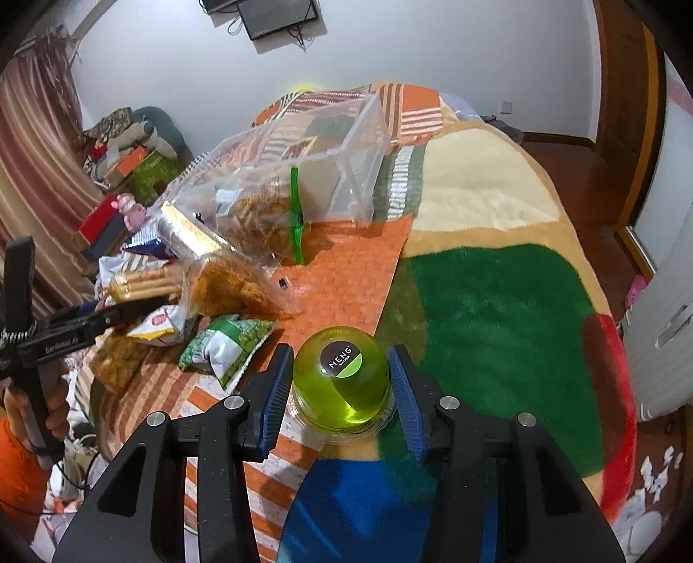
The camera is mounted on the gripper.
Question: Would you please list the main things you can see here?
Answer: A gripper, a round green container, snack packets, a clear plastic bin, a colourful blanket, a striped curtain and some stuffed toys are in view.

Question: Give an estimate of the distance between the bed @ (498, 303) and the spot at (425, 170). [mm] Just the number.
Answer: 165

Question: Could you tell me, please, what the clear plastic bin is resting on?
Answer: The bed covers

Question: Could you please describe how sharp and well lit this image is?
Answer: The image is fairly clear and adequately lit, with some softness and grain.

